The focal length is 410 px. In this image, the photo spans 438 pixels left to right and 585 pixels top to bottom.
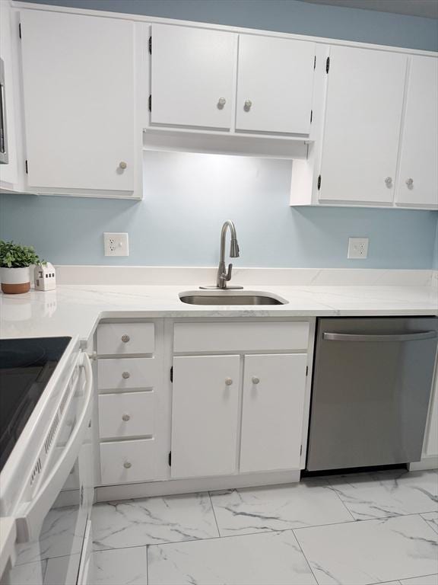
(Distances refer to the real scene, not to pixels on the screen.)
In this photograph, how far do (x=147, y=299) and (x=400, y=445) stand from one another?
55.3 inches

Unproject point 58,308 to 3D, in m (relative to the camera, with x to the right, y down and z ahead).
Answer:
(-0.61, 0.06, 1.57)

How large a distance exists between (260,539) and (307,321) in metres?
0.90

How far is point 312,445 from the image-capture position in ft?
6.27

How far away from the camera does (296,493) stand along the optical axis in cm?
194

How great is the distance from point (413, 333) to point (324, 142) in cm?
98

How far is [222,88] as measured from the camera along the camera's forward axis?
181 centimetres

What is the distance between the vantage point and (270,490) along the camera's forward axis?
195cm

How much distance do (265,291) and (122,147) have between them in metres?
0.98

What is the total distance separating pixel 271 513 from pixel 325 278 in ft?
4.09

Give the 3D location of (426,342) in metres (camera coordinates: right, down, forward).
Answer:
(0.97, 0.23, 1.92)

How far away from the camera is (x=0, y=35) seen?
4.98 ft

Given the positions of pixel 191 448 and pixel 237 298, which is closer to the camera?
pixel 191 448

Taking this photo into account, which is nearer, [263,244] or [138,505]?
[138,505]

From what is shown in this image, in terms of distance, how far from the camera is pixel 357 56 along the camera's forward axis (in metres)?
1.91

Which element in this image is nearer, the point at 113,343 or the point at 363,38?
the point at 113,343

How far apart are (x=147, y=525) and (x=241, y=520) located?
0.39 meters

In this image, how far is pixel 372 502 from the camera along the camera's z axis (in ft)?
6.23

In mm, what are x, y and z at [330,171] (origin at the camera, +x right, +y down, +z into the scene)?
(535, -579, 1983)

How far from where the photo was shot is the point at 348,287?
2352 mm

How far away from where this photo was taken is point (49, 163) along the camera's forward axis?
5.74 feet
